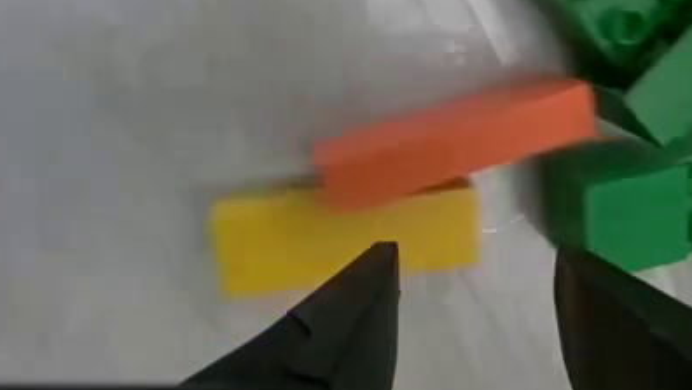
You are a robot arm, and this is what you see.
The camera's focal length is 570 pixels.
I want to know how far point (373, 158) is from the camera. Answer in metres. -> Roughly 0.142 metres.
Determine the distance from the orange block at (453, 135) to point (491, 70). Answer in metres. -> About 0.032 metres.
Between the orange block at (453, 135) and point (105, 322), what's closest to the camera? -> It's the orange block at (453, 135).
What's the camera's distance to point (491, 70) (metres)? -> Roughly 0.160 metres from the viewpoint.
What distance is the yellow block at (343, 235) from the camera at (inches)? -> About 6.2 inches.
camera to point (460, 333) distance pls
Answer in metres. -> Somewhere near 0.189 metres.
